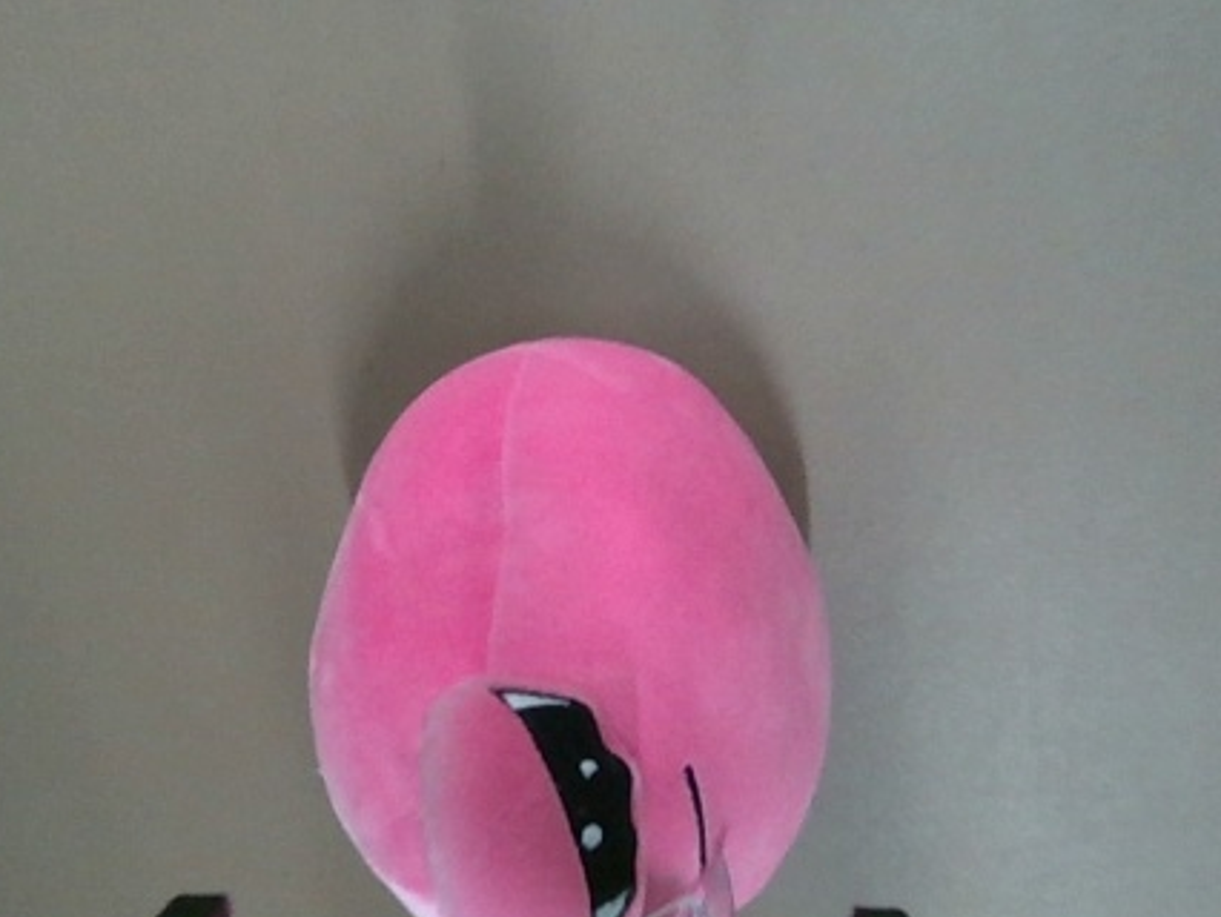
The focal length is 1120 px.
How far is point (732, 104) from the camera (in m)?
0.302
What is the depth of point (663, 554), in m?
0.233
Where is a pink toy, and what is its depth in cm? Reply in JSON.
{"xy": [574, 654], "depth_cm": 22.1}
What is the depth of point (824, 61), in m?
0.293
